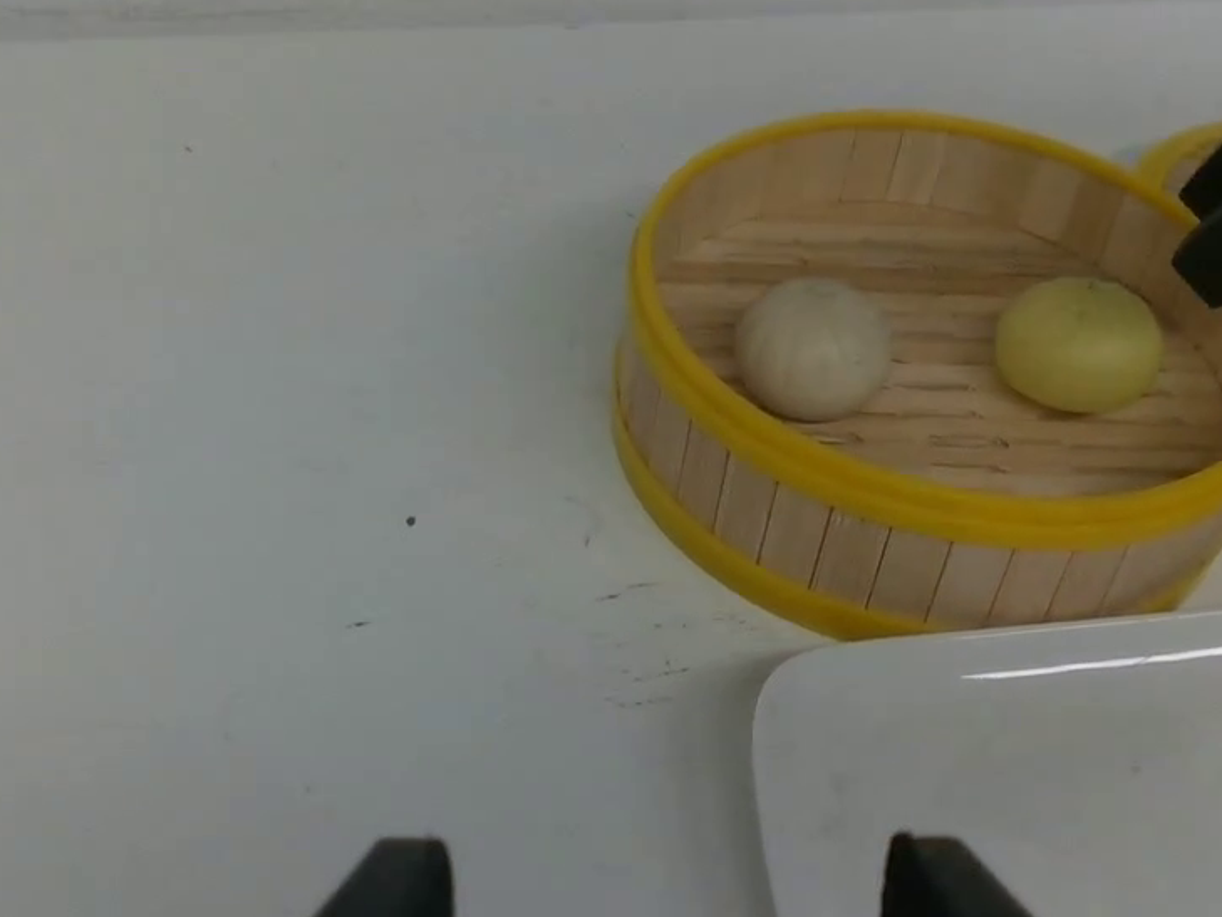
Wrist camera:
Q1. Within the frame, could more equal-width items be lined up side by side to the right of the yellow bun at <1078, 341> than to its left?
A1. no

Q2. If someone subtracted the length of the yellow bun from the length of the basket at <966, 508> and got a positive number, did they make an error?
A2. no

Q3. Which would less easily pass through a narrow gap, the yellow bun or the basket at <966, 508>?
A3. the basket

